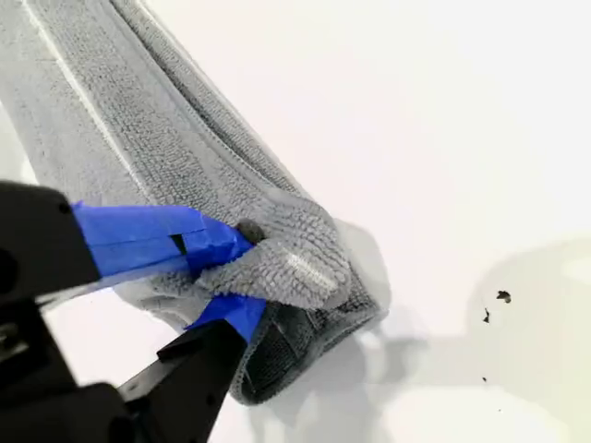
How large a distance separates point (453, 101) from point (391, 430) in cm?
12.5

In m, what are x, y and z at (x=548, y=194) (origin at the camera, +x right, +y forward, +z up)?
(0.073, 0.122, 0.008)

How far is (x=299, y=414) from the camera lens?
0.187 m

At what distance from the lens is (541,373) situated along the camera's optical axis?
0.435 feet

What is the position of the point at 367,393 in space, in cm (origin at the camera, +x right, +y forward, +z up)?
(2.8, 16.7, -6.9)

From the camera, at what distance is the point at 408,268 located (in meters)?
0.148

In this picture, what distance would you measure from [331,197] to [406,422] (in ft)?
0.298

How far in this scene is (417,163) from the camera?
13.9 cm

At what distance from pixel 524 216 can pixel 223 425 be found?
0.565 feet

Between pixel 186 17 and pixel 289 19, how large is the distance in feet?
0.173

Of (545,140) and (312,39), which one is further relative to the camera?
(312,39)

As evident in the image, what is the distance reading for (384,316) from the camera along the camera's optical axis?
15.7 centimetres

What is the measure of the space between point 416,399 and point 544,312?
0.186ft

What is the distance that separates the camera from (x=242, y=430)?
20.5cm

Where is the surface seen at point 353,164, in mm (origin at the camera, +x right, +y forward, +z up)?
(20, 151, 20)

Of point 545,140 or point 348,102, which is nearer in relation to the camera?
point 545,140

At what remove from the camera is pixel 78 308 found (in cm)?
26.5

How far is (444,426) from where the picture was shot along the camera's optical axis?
6.02 inches

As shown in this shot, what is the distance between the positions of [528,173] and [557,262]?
2.8cm

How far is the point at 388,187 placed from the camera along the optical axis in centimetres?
14.6
